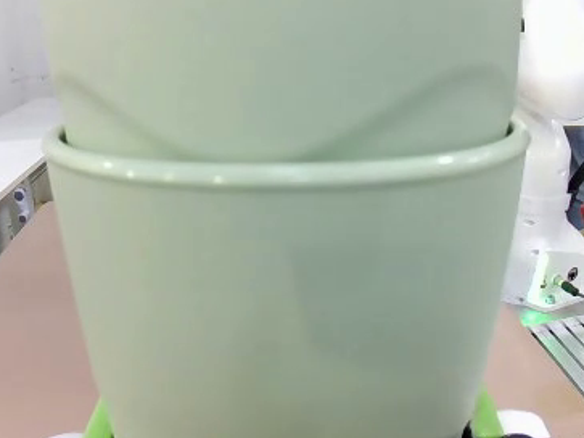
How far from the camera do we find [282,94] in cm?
6.5

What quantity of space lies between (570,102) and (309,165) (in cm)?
74.6

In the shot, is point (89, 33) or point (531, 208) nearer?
point (89, 33)

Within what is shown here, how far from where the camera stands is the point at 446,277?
0.252 ft

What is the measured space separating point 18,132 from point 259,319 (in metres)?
2.204

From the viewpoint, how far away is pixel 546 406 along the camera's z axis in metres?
0.435

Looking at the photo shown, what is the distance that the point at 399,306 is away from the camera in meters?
0.076

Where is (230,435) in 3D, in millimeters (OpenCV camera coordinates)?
(-9, 32, 82)

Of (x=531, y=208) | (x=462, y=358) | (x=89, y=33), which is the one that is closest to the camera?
(x=89, y=33)

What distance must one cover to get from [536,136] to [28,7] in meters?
3.223

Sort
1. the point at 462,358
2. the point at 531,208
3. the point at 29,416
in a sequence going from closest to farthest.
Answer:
1. the point at 462,358
2. the point at 29,416
3. the point at 531,208

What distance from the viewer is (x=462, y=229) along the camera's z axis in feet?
0.245

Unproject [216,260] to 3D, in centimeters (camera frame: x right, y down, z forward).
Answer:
(-0.9, 0.5, 7.0)

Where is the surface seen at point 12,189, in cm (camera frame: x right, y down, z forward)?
(-55.9, -5.8, 107.4)

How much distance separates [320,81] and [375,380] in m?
0.042

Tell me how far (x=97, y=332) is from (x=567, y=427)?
0.434 m

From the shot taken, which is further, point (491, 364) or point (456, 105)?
point (491, 364)

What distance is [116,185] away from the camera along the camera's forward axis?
69 millimetres

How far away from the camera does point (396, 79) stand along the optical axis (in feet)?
0.216

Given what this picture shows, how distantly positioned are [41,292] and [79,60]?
63.3cm

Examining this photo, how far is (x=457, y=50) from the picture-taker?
0.067 metres

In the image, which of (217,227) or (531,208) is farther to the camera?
(531,208)

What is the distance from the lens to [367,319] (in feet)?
0.246
